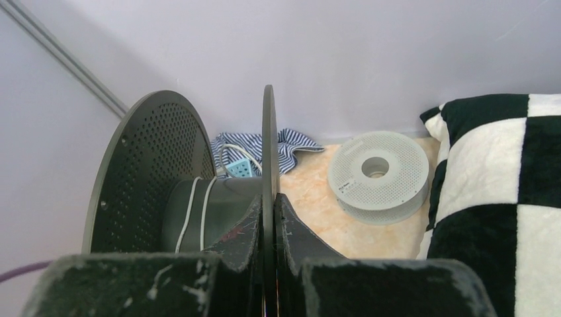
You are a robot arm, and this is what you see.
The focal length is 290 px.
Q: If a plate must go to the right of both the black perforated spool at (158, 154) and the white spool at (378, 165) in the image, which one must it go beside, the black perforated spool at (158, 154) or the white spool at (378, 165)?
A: The white spool.
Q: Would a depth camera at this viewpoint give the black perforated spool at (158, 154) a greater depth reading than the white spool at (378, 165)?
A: No.
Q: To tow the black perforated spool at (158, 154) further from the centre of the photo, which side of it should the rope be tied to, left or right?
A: Left.
